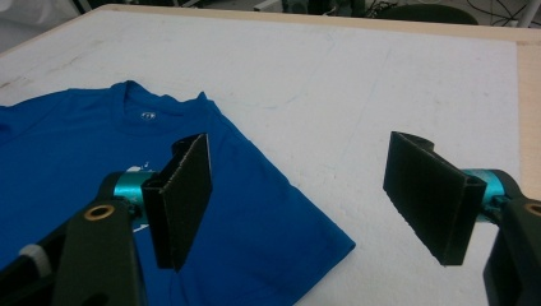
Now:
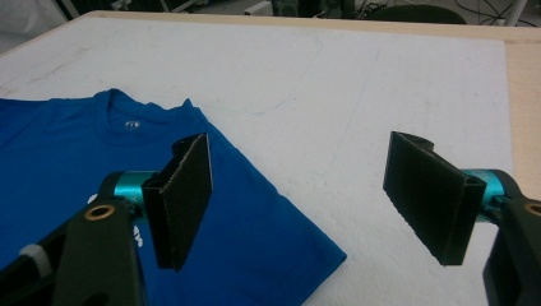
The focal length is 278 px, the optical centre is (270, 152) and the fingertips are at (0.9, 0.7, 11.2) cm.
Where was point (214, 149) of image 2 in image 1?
[228, 141]
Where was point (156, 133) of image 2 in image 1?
[171, 124]
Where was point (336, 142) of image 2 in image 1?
[346, 137]
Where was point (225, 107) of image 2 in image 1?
[238, 101]
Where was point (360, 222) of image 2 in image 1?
[369, 213]
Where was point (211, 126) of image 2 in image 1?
[224, 119]
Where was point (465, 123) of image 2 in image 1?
[473, 122]
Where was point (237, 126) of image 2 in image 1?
[250, 120]
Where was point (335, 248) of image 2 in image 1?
[344, 237]
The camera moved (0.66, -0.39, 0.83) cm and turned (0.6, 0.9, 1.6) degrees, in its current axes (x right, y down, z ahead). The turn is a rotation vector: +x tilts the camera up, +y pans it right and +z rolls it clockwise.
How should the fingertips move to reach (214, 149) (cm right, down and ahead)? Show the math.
Match in image 1: (228, 141)
Lens distortion: small
Corrected for the turn = (228, 141) rotated by (-0.6, -0.9, -1.6) degrees = (223, 145)
Disparity in x = 223 - 214 = 9 px, too small to triangulate
Depth by eye ≈ 24.7 cm
Right of the camera = (x - centre x) · depth / focal length = (214 - 270) · 24.7 / 278 = -5.0 cm
Down from the camera = (y - centre y) · depth / focal length = (149 - 152) · 24.7 / 278 = -0.3 cm
From the fingertips = (right, down, depth) - fingertips = (-5.0, -0.3, 24.7) - (0.9, 0.7, 11.2) = (-5.9, -1.0, 13.5) cm
Between the fingers? no
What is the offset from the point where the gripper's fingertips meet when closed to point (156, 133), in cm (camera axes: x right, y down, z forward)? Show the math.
Match in image 1: (171, 124)
Lens distortion: small
Corrected for the turn = (171, 124) rotated by (-0.6, -0.9, -1.6) degrees = (165, 130)
Disparity in x = 165 - 156 = 9 px, too small to triangulate
Depth by eye ≈ 27.8 cm
Right of the camera = (x - centre x) · depth / focal length = (156 - 270) · 27.8 / 278 = -11.4 cm
Down from the camera = (y - centre y) · depth / focal length = (133 - 152) · 27.8 / 278 = -1.9 cm
From the fingertips = (right, down, depth) - fingertips = (-11.4, -1.9, 27.8) - (0.9, 0.7, 11.2) = (-12.3, -2.6, 16.6) cm
Between the fingers? no
